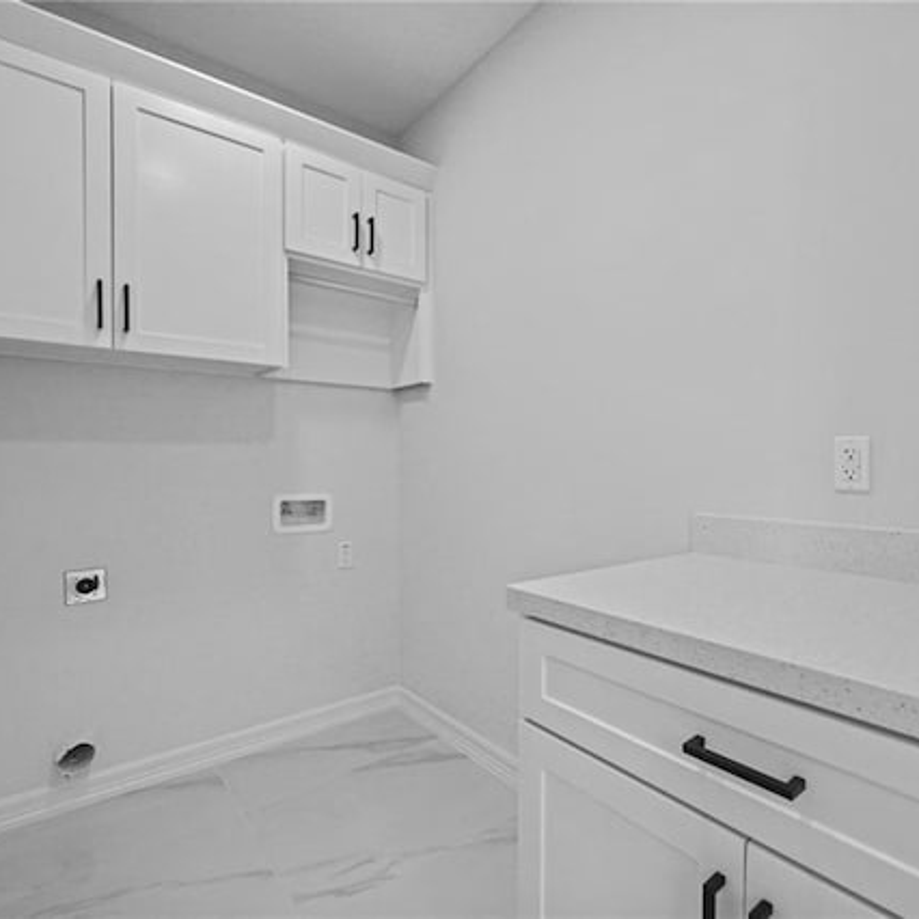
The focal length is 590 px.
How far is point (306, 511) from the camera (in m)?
2.451
